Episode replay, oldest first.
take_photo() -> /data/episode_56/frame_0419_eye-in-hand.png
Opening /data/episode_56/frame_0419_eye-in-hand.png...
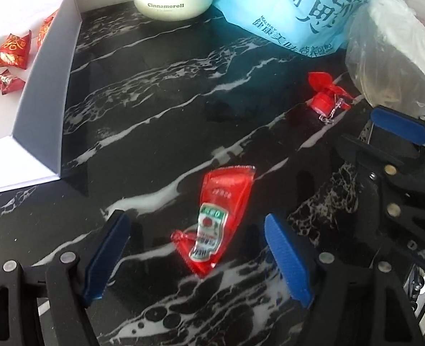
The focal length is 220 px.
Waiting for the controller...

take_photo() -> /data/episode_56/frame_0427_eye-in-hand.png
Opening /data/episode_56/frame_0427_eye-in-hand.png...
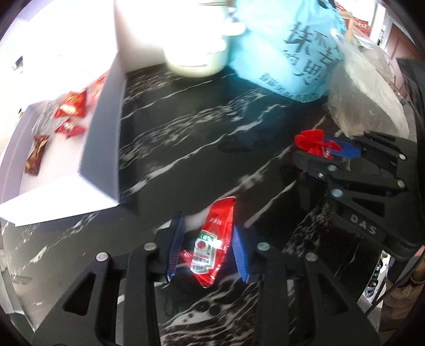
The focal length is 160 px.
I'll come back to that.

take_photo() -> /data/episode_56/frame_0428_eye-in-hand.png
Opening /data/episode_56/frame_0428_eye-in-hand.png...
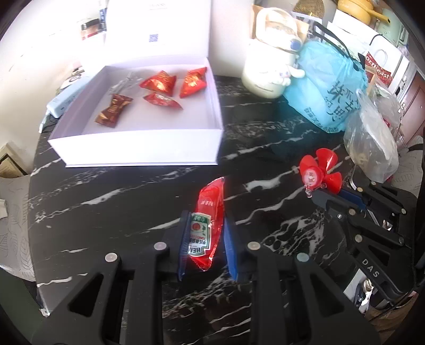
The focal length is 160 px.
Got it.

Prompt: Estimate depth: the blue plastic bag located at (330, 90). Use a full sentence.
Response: The blue plastic bag located at (330, 90) sits 0.197 m from the camera.

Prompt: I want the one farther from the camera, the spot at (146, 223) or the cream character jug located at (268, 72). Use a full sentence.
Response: Seen from the camera, of the spot at (146, 223) and the cream character jug located at (268, 72) the further one is the cream character jug located at (268, 72).

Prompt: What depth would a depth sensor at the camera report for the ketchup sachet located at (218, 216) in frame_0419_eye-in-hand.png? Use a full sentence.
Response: The camera is separated from the ketchup sachet located at (218, 216) in frame_0419_eye-in-hand.png by 0.121 m.

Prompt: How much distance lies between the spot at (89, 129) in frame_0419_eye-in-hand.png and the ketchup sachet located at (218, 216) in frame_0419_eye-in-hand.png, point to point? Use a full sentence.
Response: The straight-line distance between the spot at (89, 129) in frame_0419_eye-in-hand.png and the ketchup sachet located at (218, 216) in frame_0419_eye-in-hand.png is 0.118 m.

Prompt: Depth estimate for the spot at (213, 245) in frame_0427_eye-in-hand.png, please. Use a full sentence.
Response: The estimated depth of the spot at (213, 245) in frame_0427_eye-in-hand.png from the camera is 0.102 m.

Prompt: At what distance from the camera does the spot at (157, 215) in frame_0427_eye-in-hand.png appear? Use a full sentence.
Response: The distance between the lens and the spot at (157, 215) in frame_0427_eye-in-hand.png is 0.129 m.

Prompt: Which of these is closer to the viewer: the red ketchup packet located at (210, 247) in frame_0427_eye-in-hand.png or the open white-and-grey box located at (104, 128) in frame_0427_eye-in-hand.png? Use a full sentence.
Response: Between the red ketchup packet located at (210, 247) in frame_0427_eye-in-hand.png and the open white-and-grey box located at (104, 128) in frame_0427_eye-in-hand.png, the one more in the foreground is the red ketchup packet.

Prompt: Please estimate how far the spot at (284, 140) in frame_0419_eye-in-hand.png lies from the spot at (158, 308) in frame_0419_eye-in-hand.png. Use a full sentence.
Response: Taking depth into account, the spot at (284, 140) in frame_0419_eye-in-hand.png and the spot at (158, 308) in frame_0419_eye-in-hand.png are 0.149 m apart.

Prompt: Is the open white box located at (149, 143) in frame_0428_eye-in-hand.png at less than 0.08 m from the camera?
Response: No

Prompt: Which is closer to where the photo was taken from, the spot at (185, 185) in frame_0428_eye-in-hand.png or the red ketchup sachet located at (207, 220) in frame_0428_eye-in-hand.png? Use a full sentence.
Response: Comparing the spot at (185, 185) in frame_0428_eye-in-hand.png and the red ketchup sachet located at (207, 220) in frame_0428_eye-in-hand.png, the smaller distance from the camera belongs to the red ketchup sachet located at (207, 220) in frame_0428_eye-in-hand.png.

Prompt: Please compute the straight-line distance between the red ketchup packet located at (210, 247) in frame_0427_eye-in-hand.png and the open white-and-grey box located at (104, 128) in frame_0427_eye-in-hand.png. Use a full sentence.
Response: The direct distance between the red ketchup packet located at (210, 247) in frame_0427_eye-in-hand.png and the open white-and-grey box located at (104, 128) in frame_0427_eye-in-hand.png works out to 0.136 m.

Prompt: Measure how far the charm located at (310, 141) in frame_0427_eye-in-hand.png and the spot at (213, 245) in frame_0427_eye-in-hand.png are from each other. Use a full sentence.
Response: The Euclidean distance from the charm located at (310, 141) in frame_0427_eye-in-hand.png to the spot at (213, 245) in frame_0427_eye-in-hand.png measures 0.132 m.

